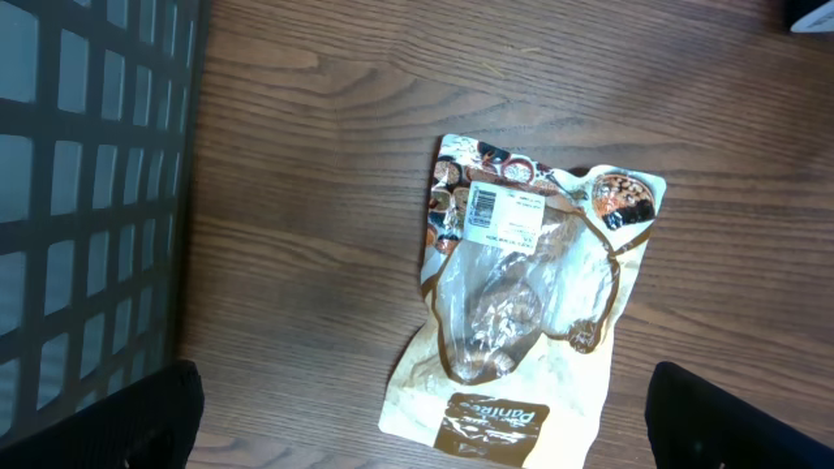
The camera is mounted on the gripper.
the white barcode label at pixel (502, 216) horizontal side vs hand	Right
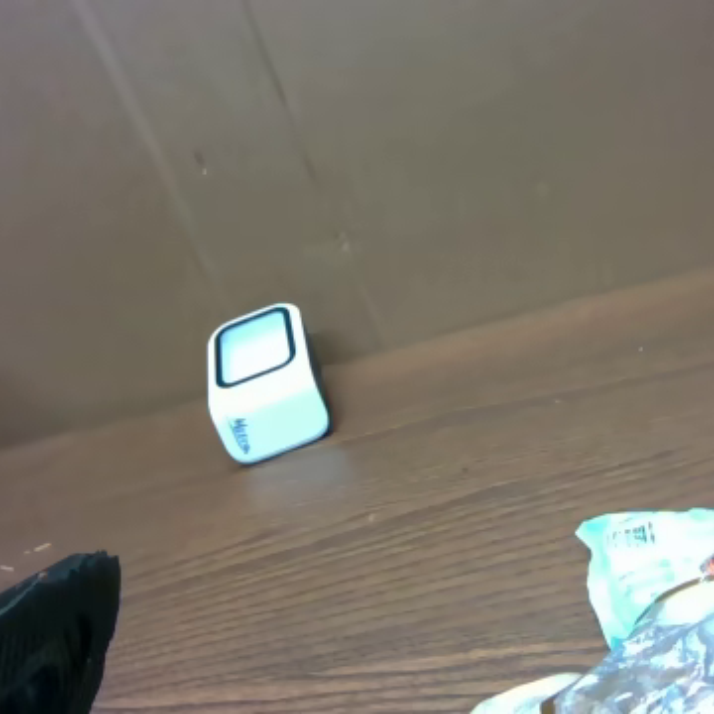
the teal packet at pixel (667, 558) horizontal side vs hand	Right
